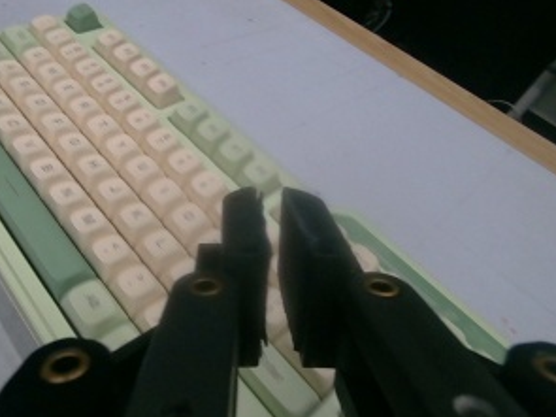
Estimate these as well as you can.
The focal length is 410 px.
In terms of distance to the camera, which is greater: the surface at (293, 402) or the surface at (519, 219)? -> The surface at (519, 219).
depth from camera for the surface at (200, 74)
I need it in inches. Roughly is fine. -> 13 inches.
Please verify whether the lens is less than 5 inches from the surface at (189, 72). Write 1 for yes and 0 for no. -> 0
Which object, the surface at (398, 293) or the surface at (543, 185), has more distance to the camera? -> The surface at (543, 185).
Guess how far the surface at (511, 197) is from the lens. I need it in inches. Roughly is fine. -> 13 inches.
